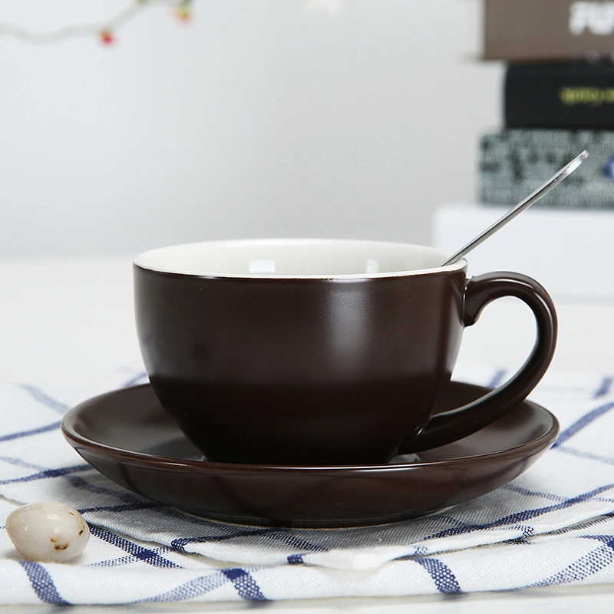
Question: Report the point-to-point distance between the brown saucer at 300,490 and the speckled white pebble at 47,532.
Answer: That's roughly 7.2 cm.

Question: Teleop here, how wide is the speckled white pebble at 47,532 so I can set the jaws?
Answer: Roughly 2.4 cm.

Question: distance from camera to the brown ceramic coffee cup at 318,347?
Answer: The brown ceramic coffee cup at 318,347 sits about 42.9 cm away.

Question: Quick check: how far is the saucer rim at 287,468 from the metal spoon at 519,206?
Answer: Around 12.1 cm.

